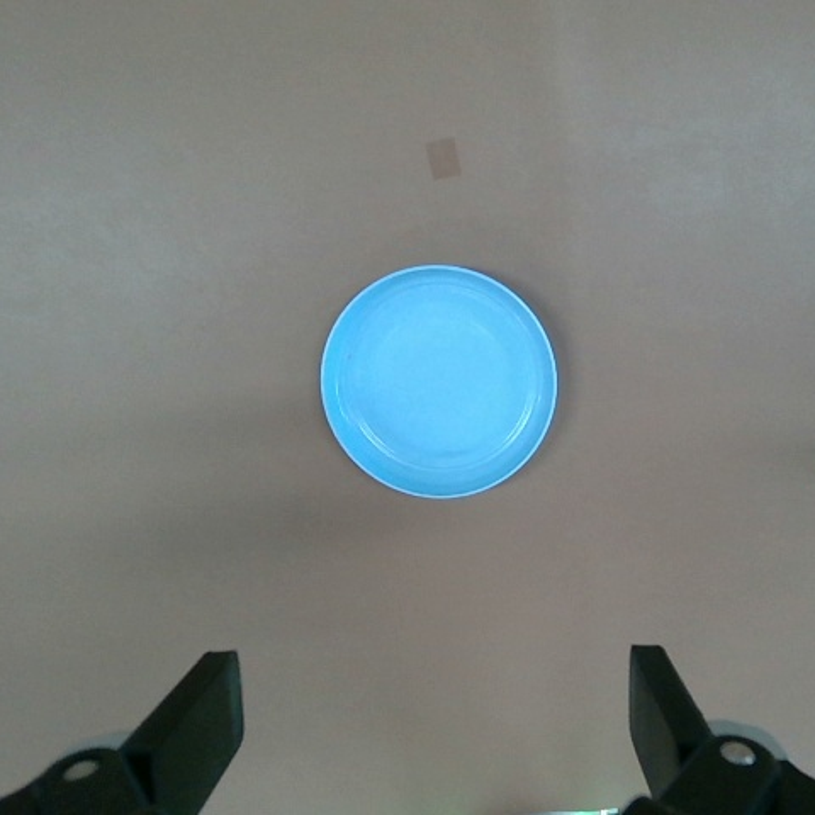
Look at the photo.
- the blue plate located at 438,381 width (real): 19.6 centimetres.
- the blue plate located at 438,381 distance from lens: 56.8 centimetres.
